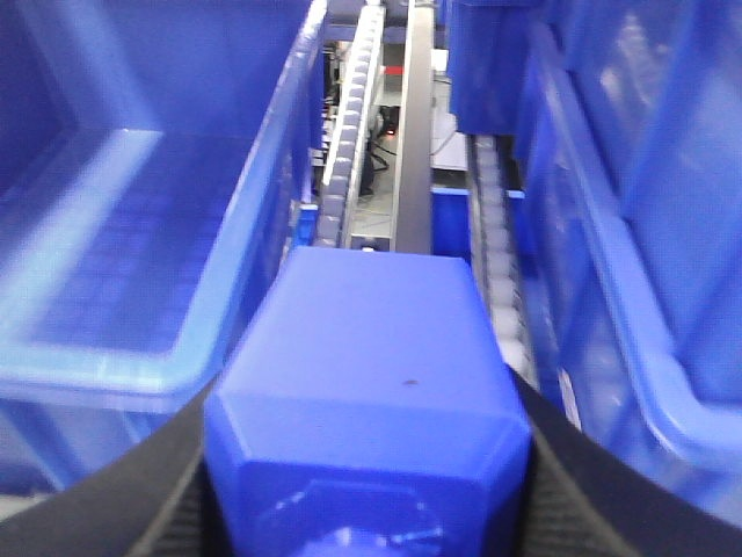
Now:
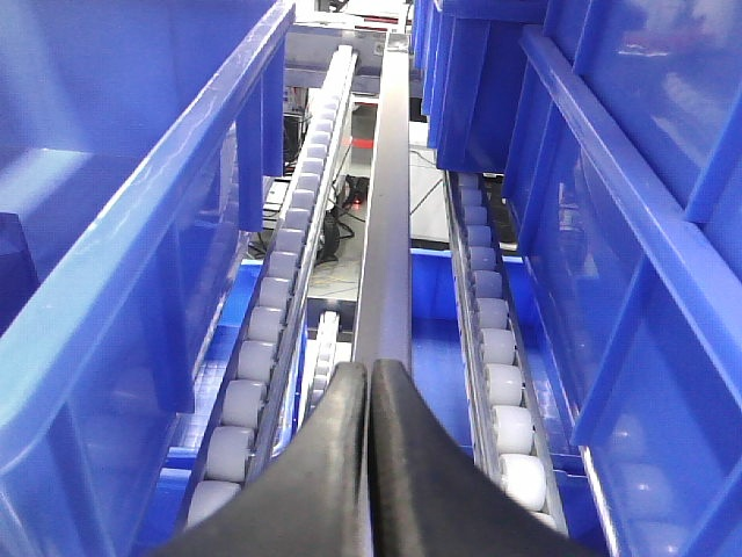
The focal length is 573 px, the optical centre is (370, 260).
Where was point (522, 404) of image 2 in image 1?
[518, 337]
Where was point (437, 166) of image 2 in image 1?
[458, 129]
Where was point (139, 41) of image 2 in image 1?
[200, 39]
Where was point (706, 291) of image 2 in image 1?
[617, 272]
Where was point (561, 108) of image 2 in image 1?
[549, 102]
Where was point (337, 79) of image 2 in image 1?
[367, 33]
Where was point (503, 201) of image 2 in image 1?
[513, 157]
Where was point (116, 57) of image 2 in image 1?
[181, 53]
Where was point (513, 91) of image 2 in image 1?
[522, 65]
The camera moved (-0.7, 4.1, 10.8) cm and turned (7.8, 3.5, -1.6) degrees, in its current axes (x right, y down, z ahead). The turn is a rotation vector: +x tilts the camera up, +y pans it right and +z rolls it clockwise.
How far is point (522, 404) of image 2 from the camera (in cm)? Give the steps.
In image 1: (518, 337)
Lens distortion: small
Corrected for the turn = (518, 337) rotated by (-7.8, -3.5, 1.6) degrees = (481, 420)
Disparity in x = 481 - 522 = -41 px
Pixels from centre = 481 - 370 = 111 px
Depth = (focal length * move right - pixels from centre * move ahead) / disparity = (573 * (-0.7) - 111 * 10.8) / (-41) = (-401.1 - 1198.8) / (-41) = -1599.9 / (-41) = 39.0 cm
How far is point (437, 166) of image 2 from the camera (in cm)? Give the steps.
In image 1: (458, 129)
Lens distortion: small
Corrected for the turn = (458, 129) rotated by (-7.8, -3.5, 1.6) degrees = (423, 212)
Disparity in y = 212 - 166 = 46 px
Pixels from centre = 212 - 260 = -48 px
Depth = (focal length * move down - pixels from centre * move ahead) / disparity = (573 * 4.1 - (-48) * 10.8) / 46 = (2349.3 - (-518.4)) / 46 = 2867.7 / 46 = 62.3 cm
